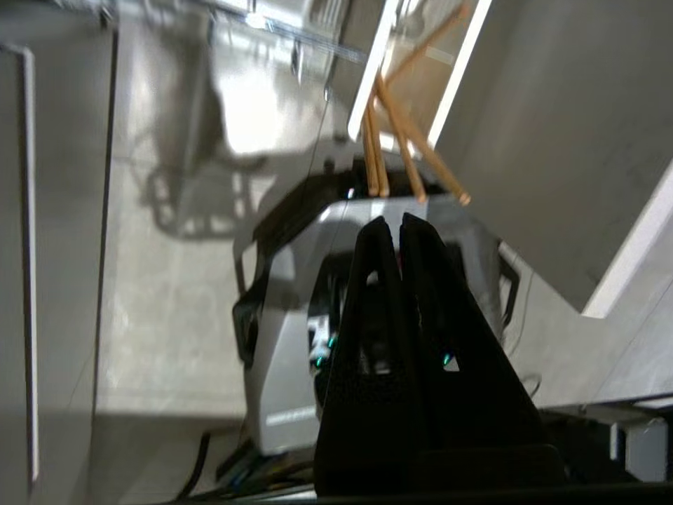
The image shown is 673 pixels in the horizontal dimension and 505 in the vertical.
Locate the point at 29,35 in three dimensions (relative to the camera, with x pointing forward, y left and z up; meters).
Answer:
(0.451, 0.290, 0.205)

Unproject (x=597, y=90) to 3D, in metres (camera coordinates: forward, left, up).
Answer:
(0.256, -0.150, 0.094)

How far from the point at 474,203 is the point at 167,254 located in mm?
808

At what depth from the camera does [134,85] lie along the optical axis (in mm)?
846

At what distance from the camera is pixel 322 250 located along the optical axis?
0.801 metres

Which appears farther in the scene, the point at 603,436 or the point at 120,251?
the point at 120,251

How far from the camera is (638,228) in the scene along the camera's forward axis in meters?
0.219

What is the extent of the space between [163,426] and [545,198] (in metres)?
1.219

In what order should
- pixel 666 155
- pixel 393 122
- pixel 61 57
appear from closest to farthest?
pixel 666 155
pixel 393 122
pixel 61 57

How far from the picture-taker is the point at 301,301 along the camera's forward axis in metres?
0.834

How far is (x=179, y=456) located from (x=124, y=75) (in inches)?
39.30

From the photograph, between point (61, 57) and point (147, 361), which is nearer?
point (61, 57)

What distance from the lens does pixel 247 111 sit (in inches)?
35.73

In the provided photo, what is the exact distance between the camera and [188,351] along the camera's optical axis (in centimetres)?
113.4

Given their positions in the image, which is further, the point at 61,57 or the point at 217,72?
the point at 217,72

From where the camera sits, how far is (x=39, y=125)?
0.490 meters

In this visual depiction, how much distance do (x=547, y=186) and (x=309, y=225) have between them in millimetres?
526

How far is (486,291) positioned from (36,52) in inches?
33.68

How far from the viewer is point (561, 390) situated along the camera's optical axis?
4.713 ft

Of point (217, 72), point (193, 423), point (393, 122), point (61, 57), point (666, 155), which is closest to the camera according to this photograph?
point (666, 155)

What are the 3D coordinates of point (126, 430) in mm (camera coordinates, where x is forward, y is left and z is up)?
(1211, 545, -461)

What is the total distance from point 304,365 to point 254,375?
0.099m

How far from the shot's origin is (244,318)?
0.860m
